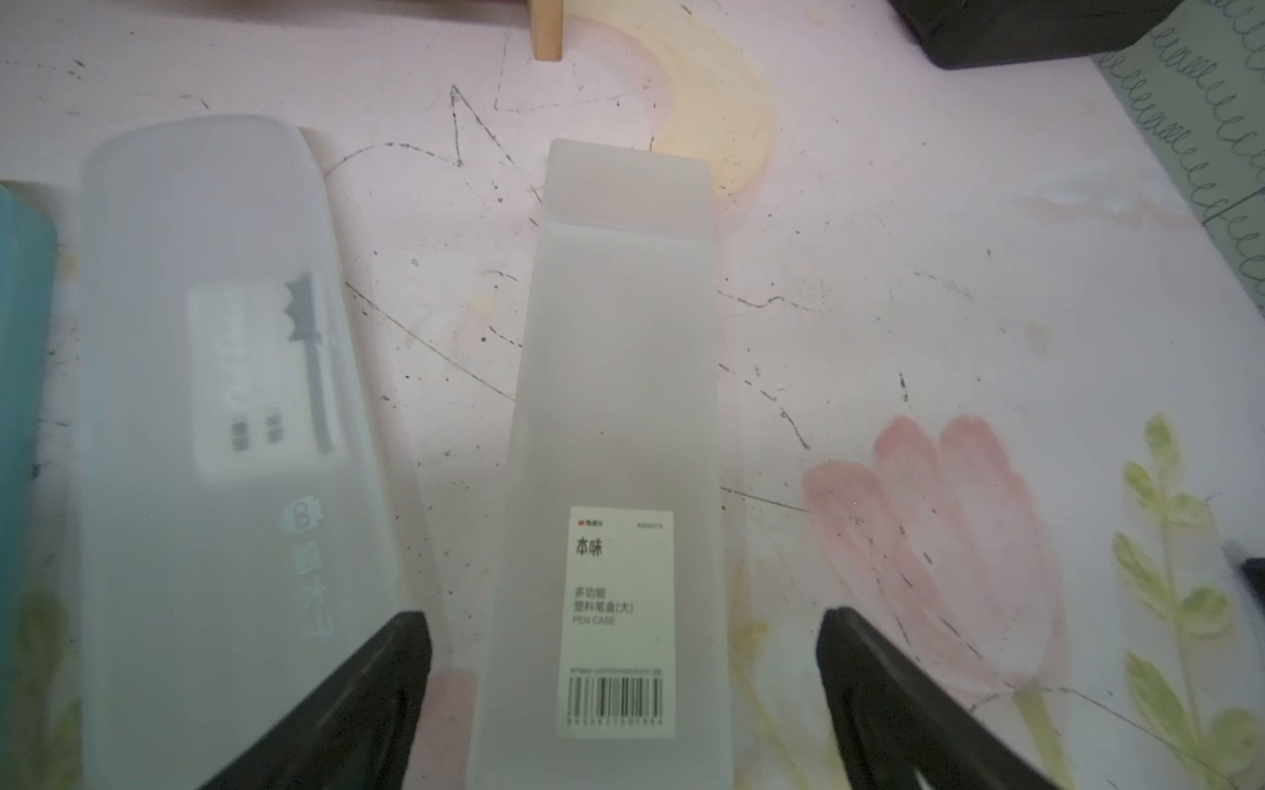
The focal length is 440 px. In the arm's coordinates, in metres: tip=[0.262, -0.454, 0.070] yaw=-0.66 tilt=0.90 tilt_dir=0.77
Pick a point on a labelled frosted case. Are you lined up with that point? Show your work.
Labelled frosted case: pixel (603, 684)
Spot straight below the gripper: (600, 622)
Gap right in the image ≈ 0.002 m
Gap up in the image ≈ -0.015 m
Image right, in the arm's axes = (cos(yaw), sin(yaw)) = (cos(-0.66), sin(-0.66)) = (0.790, -0.613)
Image up, in the arm's axes = (-sin(yaw), cos(yaw)) = (0.613, 0.790)
Move = gap right × image right + gap up × image up = 0.002 × (0.790, -0.613) + (-0.015) × (0.613, 0.790) = (-0.008, -0.013) m
New position = tip + move = (0.262, -0.454) + (-0.008, -0.013) = (0.254, -0.467) m
Length of the move = √((-0.008)² + (-0.013)²) = 0.015 m
Lined up (within 0.02 m)? 0.015 < 0.02, so yes
